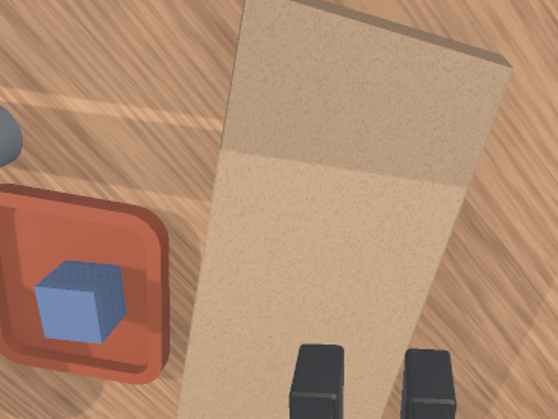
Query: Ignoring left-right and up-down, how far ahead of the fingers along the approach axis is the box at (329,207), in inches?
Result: Approximately 4.7 inches.
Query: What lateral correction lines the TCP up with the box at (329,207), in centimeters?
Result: Left by 1.9 centimeters.
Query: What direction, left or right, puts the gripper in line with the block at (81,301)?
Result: Left.
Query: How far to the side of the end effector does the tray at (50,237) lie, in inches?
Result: Left by 6.1 inches.
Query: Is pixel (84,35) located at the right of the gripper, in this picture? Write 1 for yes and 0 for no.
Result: 0
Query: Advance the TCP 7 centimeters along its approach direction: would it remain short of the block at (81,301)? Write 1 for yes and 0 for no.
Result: 1
